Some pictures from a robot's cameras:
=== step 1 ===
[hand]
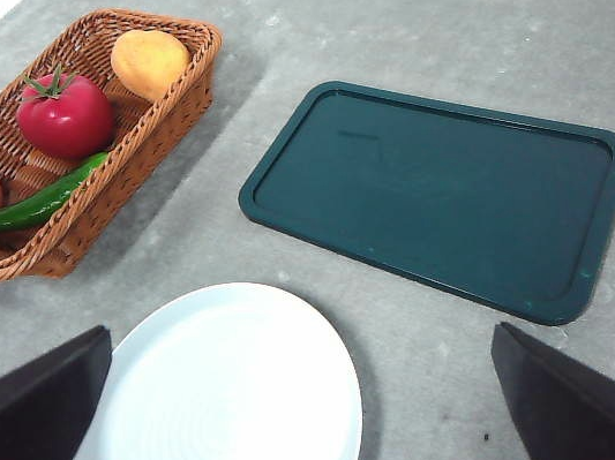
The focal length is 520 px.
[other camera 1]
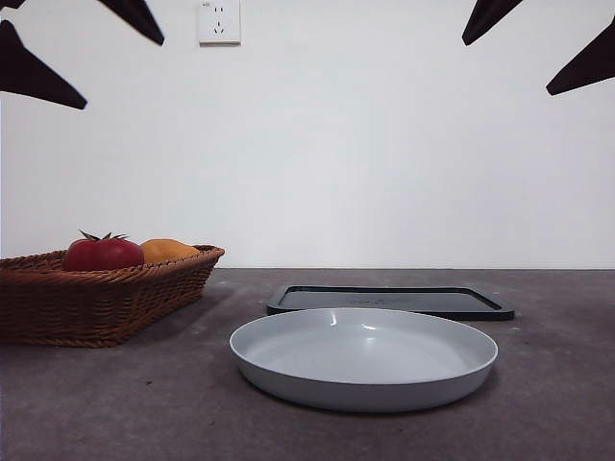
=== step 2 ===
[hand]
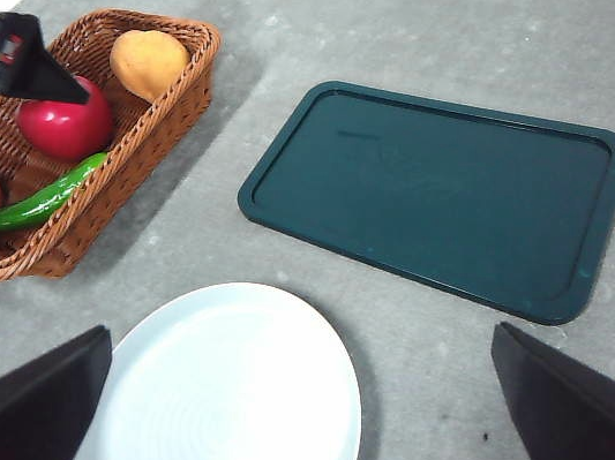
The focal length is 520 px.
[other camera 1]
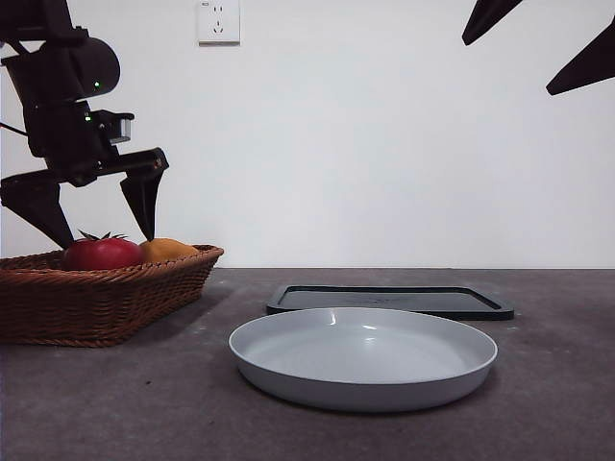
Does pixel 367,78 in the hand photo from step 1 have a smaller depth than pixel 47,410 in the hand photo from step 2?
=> no
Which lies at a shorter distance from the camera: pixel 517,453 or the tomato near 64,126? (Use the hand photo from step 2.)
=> pixel 517,453
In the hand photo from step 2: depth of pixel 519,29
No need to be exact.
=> 47 centimetres
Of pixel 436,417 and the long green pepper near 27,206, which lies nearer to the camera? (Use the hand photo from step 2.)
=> pixel 436,417
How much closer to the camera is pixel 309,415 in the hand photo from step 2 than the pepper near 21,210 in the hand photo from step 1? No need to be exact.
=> 12 centimetres
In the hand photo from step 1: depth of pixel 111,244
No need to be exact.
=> 45 centimetres
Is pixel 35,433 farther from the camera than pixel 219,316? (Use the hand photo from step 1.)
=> no
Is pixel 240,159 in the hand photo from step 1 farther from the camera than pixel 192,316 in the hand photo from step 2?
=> yes
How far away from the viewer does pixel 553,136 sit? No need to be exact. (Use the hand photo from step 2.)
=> 40 centimetres
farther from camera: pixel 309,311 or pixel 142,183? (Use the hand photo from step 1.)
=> pixel 142,183
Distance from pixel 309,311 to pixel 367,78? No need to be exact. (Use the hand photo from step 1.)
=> 25 centimetres
